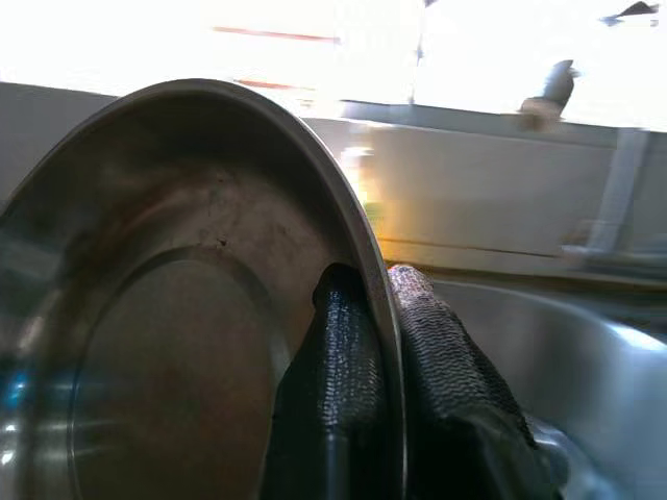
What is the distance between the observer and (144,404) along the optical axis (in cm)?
14.9

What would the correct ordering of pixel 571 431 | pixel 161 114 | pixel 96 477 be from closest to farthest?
pixel 161 114 → pixel 96 477 → pixel 571 431

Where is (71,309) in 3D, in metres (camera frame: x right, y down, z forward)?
(-0.109, 0.027, 0.172)

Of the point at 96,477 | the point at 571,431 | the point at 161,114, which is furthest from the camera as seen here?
the point at 571,431

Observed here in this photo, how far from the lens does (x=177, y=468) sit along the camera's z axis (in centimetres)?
13.4

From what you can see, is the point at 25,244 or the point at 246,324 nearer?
the point at 246,324

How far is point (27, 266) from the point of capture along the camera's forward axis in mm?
164

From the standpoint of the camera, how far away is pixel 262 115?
101 mm

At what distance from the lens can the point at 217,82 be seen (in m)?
0.11

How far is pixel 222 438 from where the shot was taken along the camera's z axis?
12.6 cm

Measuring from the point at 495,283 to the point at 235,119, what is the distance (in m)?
0.52

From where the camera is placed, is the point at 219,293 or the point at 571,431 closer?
the point at 219,293

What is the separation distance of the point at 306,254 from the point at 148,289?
0.07 m

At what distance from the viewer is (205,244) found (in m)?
0.15

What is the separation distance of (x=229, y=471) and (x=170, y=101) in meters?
0.11

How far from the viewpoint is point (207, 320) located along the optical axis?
141 millimetres

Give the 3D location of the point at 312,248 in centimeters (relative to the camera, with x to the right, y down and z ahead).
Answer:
(-0.7, 0.1, 12.3)

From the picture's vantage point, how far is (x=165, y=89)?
0.396ft

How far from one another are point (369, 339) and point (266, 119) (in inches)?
2.34

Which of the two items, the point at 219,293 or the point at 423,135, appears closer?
the point at 219,293

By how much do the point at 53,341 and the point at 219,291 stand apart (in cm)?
8.4

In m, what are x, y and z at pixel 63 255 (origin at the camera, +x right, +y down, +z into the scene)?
(-0.110, 0.004, 0.169)

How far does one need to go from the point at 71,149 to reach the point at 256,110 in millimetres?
88
